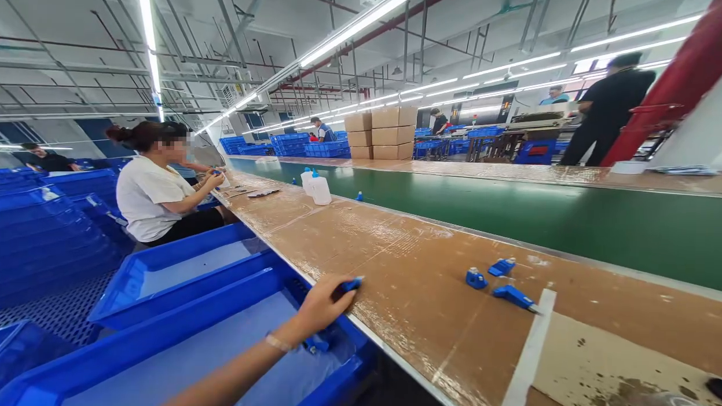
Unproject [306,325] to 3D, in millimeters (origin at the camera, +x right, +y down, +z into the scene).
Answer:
(-84, 251, 270)

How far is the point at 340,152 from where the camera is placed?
2.599 meters

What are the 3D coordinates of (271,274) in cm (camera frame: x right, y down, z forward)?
(-30.9, 32.8, 59.8)

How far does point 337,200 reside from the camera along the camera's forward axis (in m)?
0.830

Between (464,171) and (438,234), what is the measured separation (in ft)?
3.013

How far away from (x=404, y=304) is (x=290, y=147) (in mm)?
3568

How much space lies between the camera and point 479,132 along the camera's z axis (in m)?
3.619

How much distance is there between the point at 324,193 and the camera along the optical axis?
0.784 m

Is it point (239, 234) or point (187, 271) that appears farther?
point (239, 234)

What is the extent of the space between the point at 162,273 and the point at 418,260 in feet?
3.639

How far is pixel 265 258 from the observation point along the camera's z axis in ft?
2.195

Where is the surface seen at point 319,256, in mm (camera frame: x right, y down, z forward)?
(-111, 186, 474)

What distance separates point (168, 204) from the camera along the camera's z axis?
0.865m

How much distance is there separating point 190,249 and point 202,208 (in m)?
0.670

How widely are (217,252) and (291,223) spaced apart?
595 mm

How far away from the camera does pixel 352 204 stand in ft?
2.543

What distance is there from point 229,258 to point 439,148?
4.626m

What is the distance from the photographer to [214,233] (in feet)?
2.982

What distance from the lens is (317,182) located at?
2.476 feet
